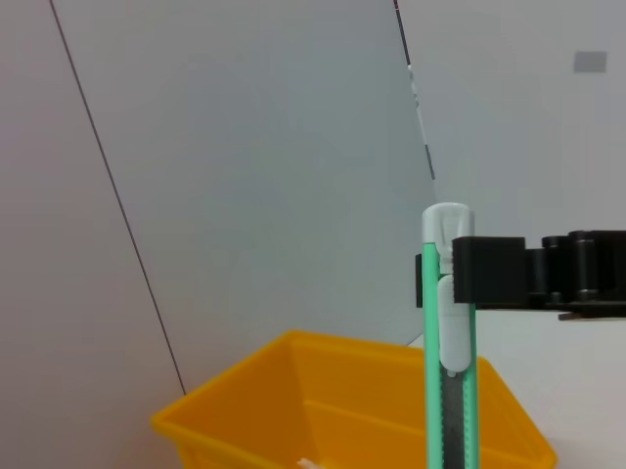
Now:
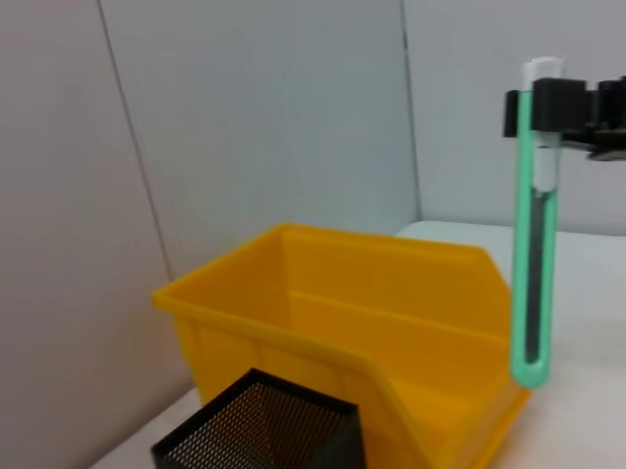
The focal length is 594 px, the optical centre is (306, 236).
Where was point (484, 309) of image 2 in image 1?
[496, 423]
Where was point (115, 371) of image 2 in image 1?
out of view
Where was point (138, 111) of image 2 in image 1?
[143, 234]
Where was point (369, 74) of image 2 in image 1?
[387, 166]
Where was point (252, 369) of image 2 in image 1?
out of view
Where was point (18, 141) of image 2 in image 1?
[22, 277]
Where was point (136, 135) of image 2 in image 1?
[142, 256]
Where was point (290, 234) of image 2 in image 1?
[300, 341]
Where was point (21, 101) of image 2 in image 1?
[24, 240]
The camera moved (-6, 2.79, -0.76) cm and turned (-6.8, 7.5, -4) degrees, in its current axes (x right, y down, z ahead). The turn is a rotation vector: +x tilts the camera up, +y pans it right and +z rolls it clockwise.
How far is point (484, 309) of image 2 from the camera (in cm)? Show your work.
Same point in image 1: (496, 423)
Lens distortion: small
Corrected for the turn = (496, 423) rotated by (6.8, -7.5, 4) degrees = (399, 353)
Shift in x = 399 - 484 = -85 px
Pixels from centre = 399 - 306 = 93 px
Depth = (focal length * move right - pixels from centre * move ahead) / shift = (594 * (-6) - 93 * (-0.76)) / (-85) = (-3564 - (-70.68)) / (-85) = -3493.32 / (-85) = 41.1 cm
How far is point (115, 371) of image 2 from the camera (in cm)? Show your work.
Same point in image 1: out of view, so can't triangulate
Estimated depth ~ 46.8 cm
